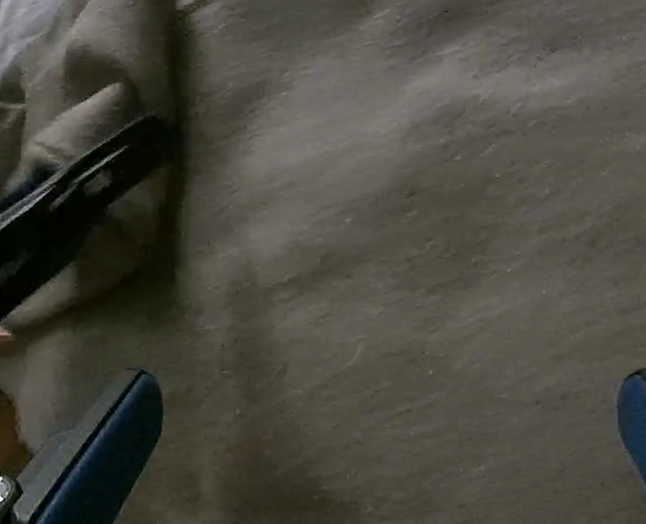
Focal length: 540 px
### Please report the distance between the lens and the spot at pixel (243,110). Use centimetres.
20.0 centimetres from the camera.

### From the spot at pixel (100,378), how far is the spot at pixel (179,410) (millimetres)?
My estimate is 55 millimetres.

